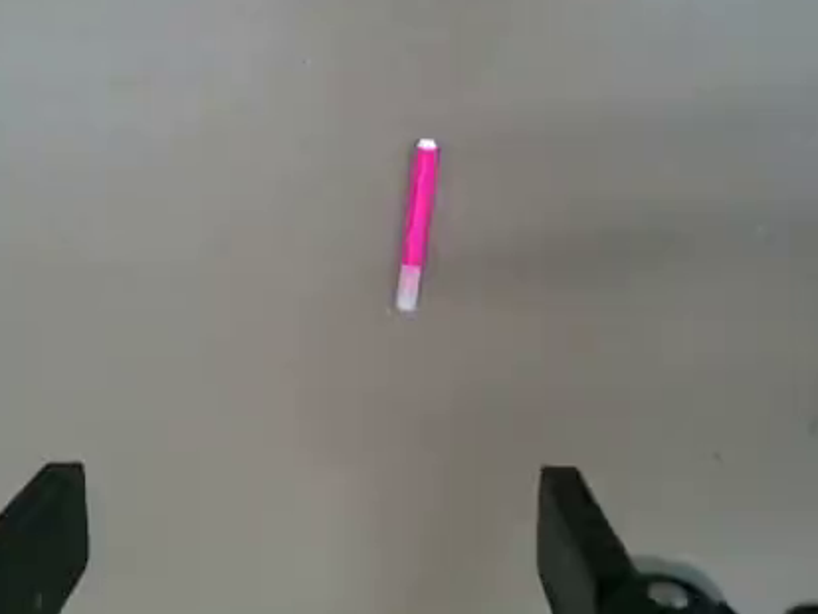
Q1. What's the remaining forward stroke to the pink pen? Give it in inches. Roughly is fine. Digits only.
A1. 17

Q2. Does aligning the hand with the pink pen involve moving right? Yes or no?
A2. Yes.

